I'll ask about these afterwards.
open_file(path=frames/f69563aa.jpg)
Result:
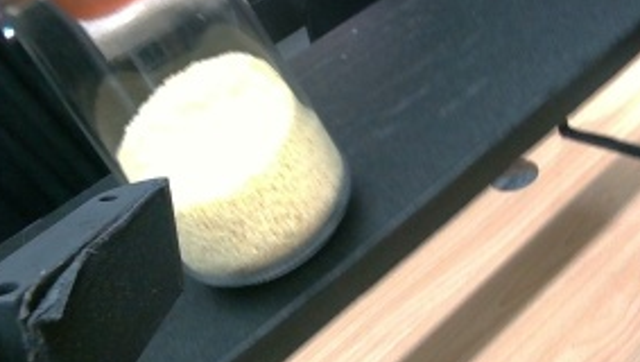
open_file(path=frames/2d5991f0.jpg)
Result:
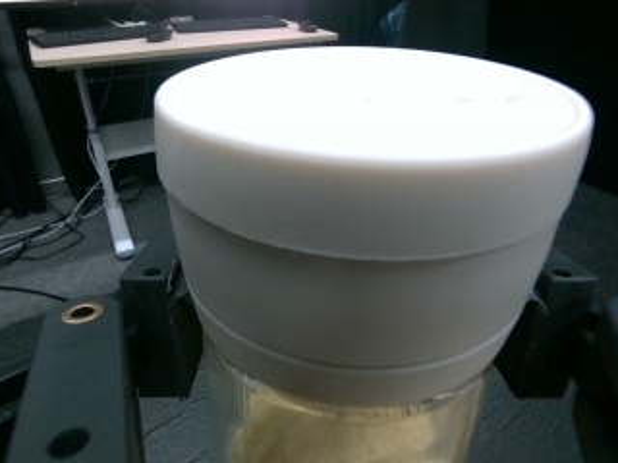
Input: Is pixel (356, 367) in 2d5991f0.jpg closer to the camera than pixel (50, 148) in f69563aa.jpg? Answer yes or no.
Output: Yes
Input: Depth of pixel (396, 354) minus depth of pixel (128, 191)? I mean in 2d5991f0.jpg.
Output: -1840 millimeters
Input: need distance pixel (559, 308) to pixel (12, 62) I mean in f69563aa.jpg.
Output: 2396 millimeters
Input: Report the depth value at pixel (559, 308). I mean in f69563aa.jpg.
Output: 308 millimeters
